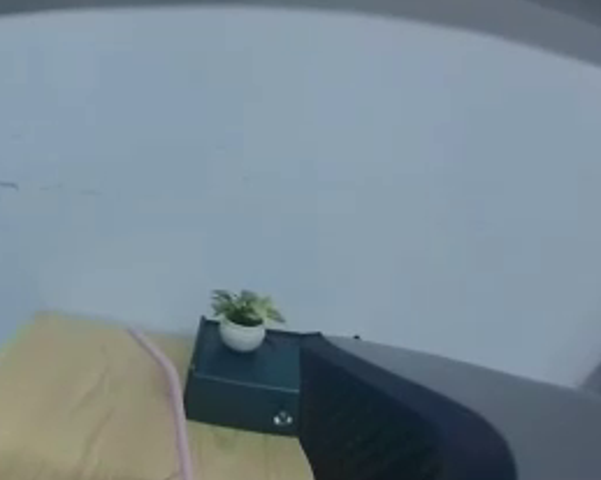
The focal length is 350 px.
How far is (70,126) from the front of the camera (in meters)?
0.482

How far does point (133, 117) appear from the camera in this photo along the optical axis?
508 millimetres

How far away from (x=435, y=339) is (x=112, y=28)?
2.731 ft

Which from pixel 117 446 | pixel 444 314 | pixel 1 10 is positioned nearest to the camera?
pixel 117 446

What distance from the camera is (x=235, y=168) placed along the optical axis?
571 mm

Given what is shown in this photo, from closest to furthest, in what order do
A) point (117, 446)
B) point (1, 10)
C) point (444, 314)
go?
point (117, 446), point (1, 10), point (444, 314)

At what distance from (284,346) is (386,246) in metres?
0.256

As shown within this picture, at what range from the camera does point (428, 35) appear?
61.0cm

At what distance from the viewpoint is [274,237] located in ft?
2.013

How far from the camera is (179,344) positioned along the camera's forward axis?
0.585 metres

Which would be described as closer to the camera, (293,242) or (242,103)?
(242,103)

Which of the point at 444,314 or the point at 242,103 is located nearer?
the point at 242,103

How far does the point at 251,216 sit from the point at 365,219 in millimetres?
196

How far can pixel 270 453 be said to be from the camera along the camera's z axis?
41.9cm

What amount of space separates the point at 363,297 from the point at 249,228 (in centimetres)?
24.2

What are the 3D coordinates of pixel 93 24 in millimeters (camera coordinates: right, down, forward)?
(-324, -370, 450)

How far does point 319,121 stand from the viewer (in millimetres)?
589

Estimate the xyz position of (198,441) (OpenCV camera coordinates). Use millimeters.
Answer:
(-101, 246, 402)

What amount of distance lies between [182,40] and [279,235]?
36.9cm

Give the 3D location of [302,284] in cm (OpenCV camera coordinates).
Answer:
(0.5, 7.5, 64.5)

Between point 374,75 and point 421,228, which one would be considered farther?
point 421,228

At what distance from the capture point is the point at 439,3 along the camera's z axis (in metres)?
0.604

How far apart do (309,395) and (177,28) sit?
1.923ft
